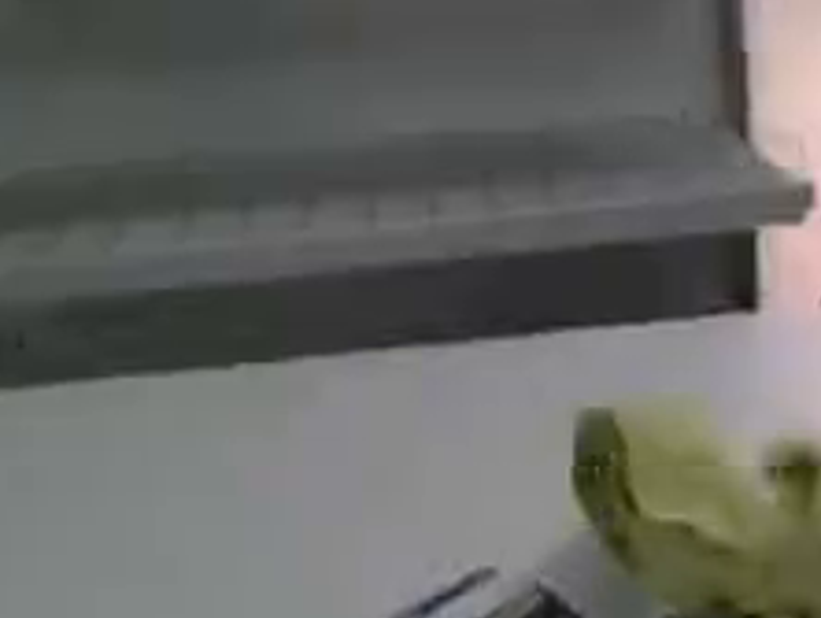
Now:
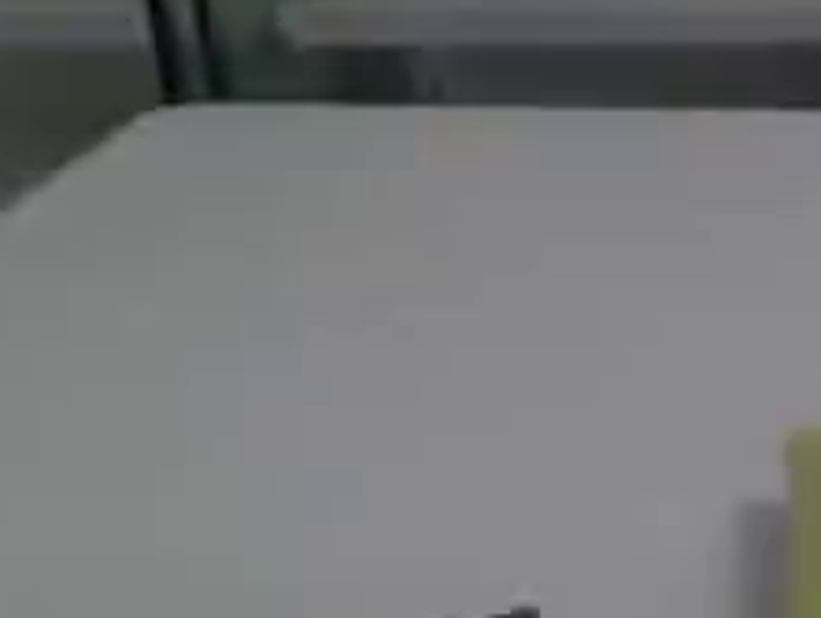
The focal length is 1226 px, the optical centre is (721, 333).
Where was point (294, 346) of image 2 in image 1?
out of view
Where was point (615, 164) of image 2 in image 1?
out of view
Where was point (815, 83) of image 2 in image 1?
[421, 296]
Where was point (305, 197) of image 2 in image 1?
out of view
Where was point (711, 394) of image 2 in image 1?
out of view
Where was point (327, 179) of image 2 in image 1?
out of view
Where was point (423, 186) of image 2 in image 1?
out of view
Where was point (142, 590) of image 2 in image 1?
out of view
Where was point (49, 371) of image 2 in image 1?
out of view
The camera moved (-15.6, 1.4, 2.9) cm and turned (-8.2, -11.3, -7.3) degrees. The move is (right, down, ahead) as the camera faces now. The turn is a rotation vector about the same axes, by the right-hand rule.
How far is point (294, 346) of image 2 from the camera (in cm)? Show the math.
In image 1: out of view, so can't triangulate
Estimated depth ≈ 39.3 cm
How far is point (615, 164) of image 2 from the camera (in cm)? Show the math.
In image 1: out of view, so can't triangulate
Estimated depth ≈ 53.8 cm
